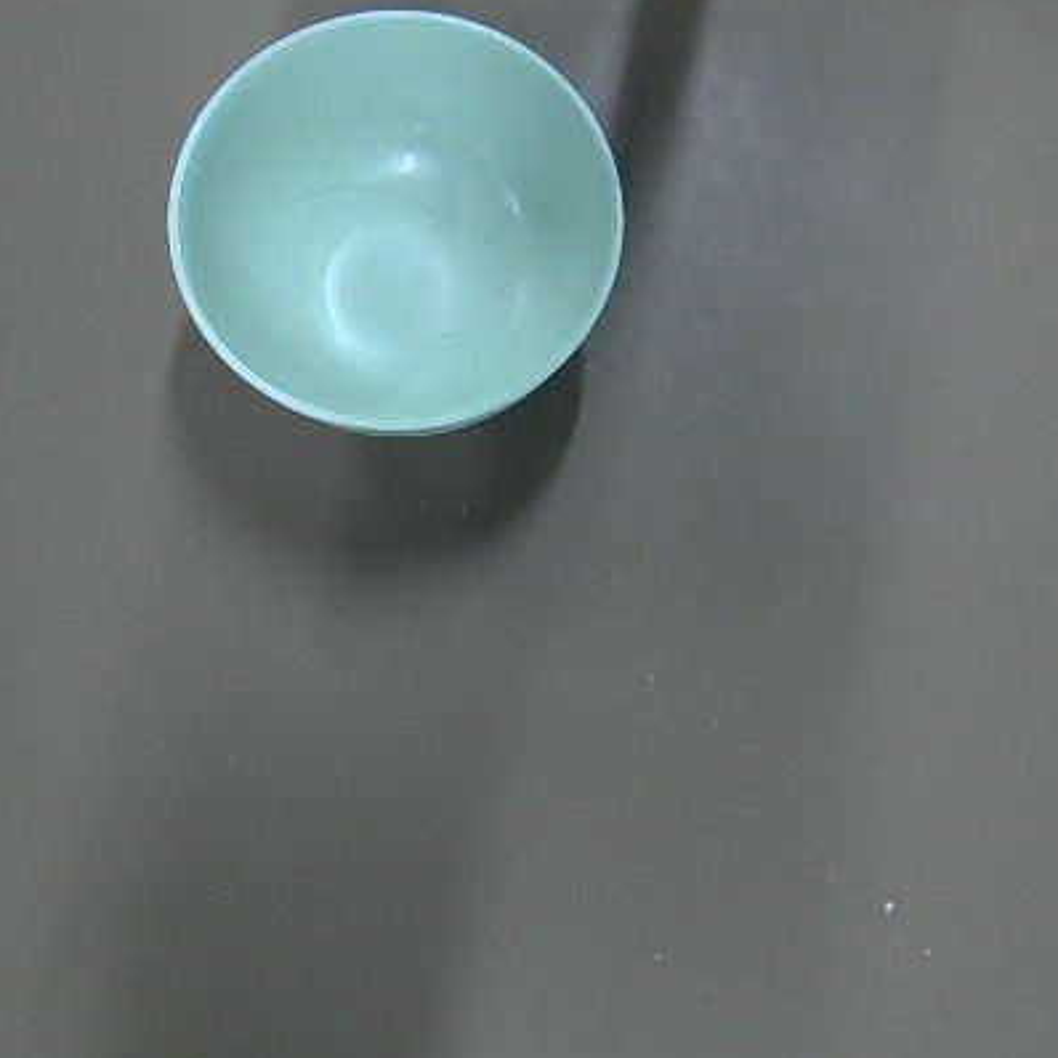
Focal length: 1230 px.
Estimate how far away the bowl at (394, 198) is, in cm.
37.8
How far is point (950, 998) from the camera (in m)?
0.374
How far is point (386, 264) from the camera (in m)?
0.416
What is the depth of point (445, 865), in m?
0.379
